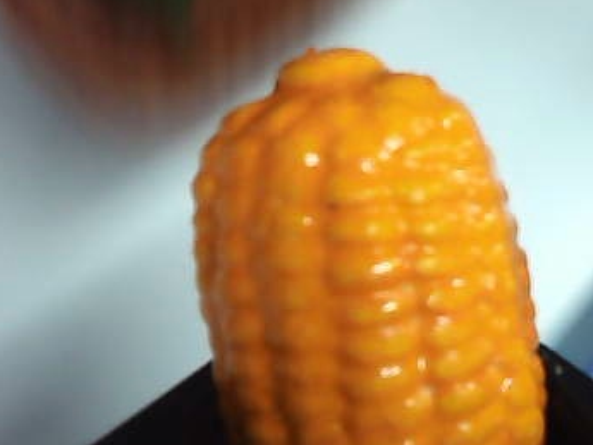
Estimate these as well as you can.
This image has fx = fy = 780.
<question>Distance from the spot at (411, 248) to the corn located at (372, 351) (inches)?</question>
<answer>0.5 inches.</answer>
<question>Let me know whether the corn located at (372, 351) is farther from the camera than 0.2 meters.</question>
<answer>No.</answer>
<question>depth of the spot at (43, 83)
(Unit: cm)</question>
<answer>37.1 centimeters.</answer>
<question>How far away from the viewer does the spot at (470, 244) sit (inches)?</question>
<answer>3.8 inches.</answer>
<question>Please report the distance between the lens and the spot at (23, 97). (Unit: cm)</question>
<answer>36.7 centimeters.</answer>
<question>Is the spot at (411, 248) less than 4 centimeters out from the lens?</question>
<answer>No.</answer>
